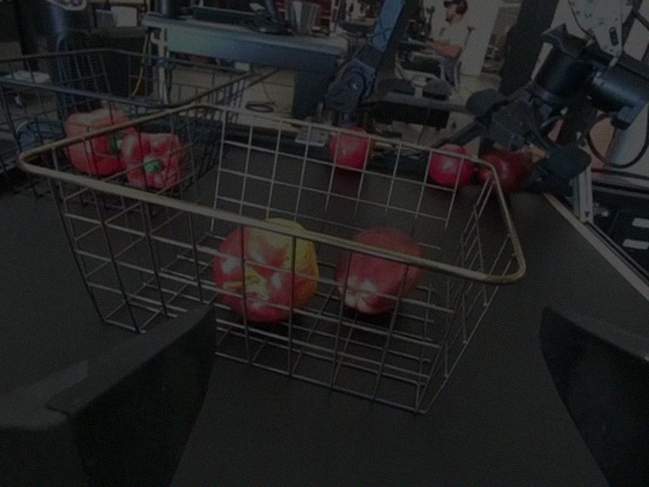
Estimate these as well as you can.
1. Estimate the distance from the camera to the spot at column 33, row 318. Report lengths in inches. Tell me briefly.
Roughly 12.8 inches.
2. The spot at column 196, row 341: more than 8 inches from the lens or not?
no
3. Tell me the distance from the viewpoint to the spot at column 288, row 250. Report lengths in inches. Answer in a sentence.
It's 12.5 inches away.
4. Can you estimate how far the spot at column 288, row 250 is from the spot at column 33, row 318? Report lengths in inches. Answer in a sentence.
My estimate is 7.6 inches.
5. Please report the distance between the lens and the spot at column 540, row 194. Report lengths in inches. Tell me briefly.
28.2 inches.
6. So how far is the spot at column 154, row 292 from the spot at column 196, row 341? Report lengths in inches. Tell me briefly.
Close to 11.6 inches.
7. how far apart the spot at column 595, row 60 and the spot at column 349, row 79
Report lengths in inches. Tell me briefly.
13.1 inches
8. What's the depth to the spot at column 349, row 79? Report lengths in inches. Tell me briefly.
Somewhere near 26.5 inches.
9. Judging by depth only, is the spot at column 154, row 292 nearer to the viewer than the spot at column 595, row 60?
yes
